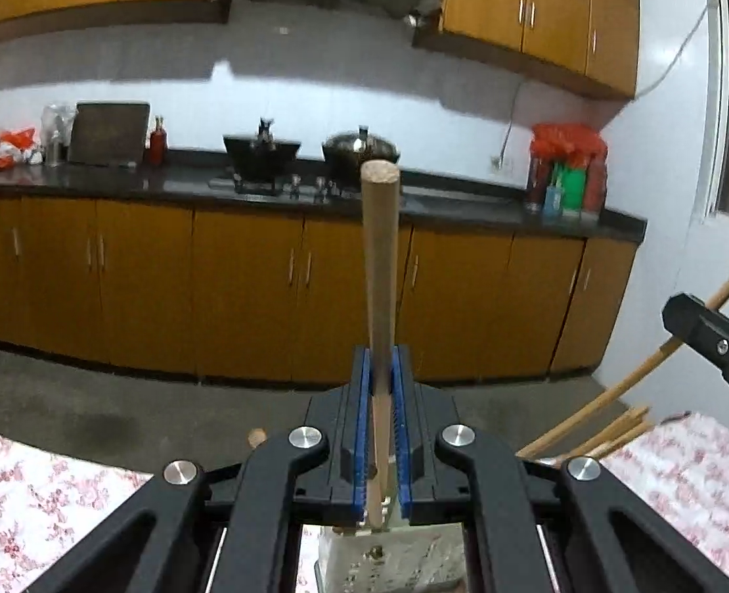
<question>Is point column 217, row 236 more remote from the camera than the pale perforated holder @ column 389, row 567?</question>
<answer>Yes.</answer>
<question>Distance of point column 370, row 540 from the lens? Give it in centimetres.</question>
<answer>23.2 cm.</answer>
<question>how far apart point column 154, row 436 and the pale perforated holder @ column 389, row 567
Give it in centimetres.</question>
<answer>123.5 cm.</answer>
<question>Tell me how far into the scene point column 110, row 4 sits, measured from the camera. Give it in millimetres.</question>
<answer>1067 mm.</answer>
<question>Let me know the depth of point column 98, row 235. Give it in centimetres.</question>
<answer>121.1 cm.</answer>
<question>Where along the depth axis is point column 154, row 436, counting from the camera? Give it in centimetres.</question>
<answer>121.0 cm.</answer>
